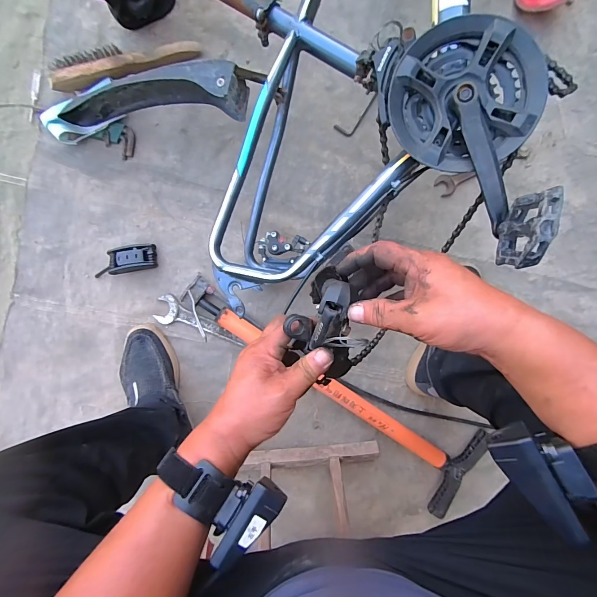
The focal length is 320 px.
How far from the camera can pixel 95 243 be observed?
0.611m

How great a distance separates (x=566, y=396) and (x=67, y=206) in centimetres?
75.7

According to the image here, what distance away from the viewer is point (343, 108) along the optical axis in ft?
2.025

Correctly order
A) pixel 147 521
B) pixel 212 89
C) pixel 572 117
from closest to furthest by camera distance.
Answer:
pixel 147 521 → pixel 212 89 → pixel 572 117

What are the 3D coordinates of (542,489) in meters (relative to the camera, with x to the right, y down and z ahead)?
(0.159, 0.124, 0.211)

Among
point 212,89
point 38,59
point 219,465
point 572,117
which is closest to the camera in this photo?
point 219,465

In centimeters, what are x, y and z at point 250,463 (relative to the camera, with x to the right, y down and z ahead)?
(-9.7, 33.7, 66.1)

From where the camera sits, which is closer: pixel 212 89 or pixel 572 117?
pixel 212 89

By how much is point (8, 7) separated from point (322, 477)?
1.036 m

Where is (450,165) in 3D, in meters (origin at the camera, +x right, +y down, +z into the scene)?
(0.189, -0.166, 0.404)

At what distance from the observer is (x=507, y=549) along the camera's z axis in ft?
0.929

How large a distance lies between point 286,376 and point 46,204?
1.949 ft

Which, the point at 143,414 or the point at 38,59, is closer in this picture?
the point at 143,414

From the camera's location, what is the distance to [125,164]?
59.9cm

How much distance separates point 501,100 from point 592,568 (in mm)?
484

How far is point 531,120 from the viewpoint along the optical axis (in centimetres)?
38.0

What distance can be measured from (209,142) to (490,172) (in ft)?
1.552

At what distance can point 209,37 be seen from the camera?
1.943 feet

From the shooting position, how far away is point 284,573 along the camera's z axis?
0.282m

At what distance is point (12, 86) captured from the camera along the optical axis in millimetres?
561

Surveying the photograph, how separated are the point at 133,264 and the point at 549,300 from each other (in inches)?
32.17

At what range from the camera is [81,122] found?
552 mm

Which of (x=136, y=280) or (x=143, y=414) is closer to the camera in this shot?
(x=143, y=414)
